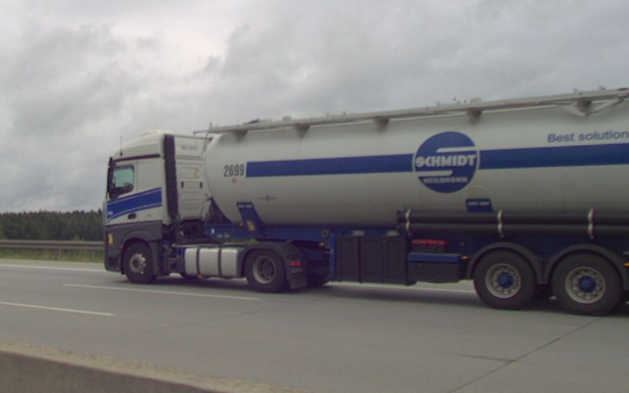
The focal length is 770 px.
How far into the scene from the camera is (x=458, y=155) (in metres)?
14.9

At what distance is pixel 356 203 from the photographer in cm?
1601

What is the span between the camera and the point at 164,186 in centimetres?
1838

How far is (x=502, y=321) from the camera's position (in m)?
13.1

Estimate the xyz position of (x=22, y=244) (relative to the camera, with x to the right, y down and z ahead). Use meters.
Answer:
(-12.08, 1.93, 30.33)

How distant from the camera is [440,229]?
1556cm

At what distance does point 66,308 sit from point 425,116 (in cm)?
787

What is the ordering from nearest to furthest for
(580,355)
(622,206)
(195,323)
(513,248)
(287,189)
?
1. (580,355)
2. (195,323)
3. (622,206)
4. (513,248)
5. (287,189)

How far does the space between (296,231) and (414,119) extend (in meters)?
3.51

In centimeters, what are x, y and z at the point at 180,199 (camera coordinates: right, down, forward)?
(-323, 5, 1819)

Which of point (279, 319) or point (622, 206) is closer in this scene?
point (279, 319)

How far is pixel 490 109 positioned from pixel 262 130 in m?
6.12

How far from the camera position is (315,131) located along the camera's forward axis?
16747mm

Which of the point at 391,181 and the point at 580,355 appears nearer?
the point at 580,355

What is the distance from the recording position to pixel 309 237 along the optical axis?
17026mm

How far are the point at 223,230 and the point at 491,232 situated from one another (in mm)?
5846

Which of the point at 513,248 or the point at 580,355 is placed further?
the point at 513,248

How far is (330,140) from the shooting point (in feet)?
53.7

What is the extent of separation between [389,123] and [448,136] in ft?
4.42

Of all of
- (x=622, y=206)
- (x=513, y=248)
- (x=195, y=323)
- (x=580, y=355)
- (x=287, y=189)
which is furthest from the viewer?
(x=287, y=189)

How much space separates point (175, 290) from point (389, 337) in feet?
26.2

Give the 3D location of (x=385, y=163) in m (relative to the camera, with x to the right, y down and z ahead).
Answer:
(1.34, -0.63, 15.58)

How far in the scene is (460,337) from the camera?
11324 millimetres
